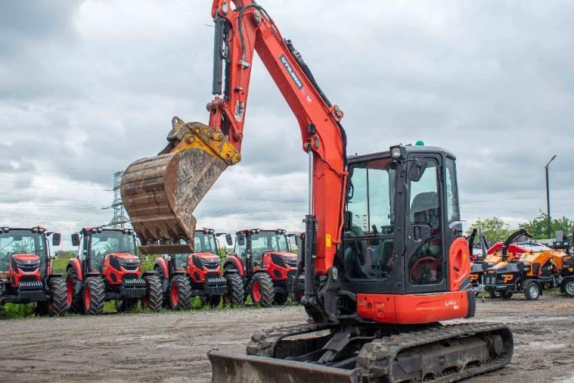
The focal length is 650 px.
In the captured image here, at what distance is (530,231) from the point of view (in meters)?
49.3

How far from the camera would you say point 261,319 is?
15.7 metres

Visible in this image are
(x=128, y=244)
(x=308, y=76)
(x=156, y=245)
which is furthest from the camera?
(x=128, y=244)

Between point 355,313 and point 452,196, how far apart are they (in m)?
1.86

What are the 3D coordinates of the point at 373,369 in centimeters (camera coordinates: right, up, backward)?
(85, -175, -640)

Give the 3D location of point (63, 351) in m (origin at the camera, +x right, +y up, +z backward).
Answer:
(-3.61, -2.59, -10.77)

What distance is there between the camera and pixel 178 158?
20.6ft

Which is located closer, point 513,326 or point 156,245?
point 156,245

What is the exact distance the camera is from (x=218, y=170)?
6660 millimetres

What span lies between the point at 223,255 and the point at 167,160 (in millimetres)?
22823

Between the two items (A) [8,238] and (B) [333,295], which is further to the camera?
(A) [8,238]

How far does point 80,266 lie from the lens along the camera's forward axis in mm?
18622

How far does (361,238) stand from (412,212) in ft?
2.31

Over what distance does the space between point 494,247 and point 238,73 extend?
2010 centimetres

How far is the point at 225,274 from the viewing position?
67.1 feet

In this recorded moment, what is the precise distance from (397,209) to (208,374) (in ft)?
10.6

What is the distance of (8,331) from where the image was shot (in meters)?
14.2

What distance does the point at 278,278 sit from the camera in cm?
2022

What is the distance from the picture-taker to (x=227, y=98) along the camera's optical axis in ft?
23.0

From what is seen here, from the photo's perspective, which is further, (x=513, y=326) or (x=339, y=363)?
(x=513, y=326)

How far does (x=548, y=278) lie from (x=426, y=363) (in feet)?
51.0

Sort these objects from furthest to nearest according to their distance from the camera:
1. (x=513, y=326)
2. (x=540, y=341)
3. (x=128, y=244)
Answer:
1. (x=128, y=244)
2. (x=513, y=326)
3. (x=540, y=341)

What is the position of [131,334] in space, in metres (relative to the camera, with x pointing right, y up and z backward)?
(-3.06, -2.82, -13.02)
